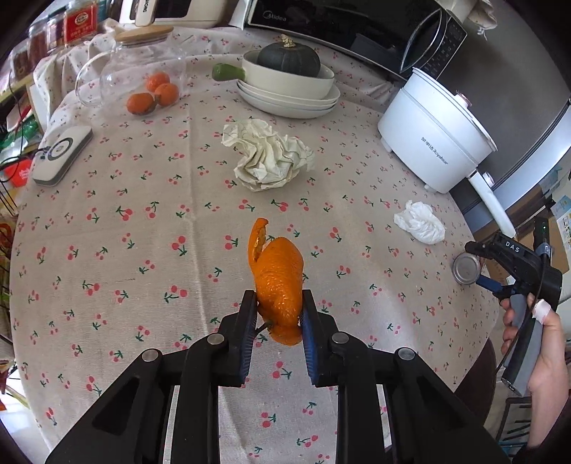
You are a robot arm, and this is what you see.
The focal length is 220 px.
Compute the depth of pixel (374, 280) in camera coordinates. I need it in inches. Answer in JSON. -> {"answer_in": 8.4}
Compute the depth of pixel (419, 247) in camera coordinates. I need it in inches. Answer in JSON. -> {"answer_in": 10.2}
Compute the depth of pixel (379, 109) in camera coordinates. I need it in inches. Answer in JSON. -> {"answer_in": 18.1}
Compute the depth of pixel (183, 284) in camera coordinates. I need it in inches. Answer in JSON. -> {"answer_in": 6.3}
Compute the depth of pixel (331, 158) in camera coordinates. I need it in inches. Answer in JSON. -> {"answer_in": 11.3}
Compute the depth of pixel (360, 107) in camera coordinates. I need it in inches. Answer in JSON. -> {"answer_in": 16.5}
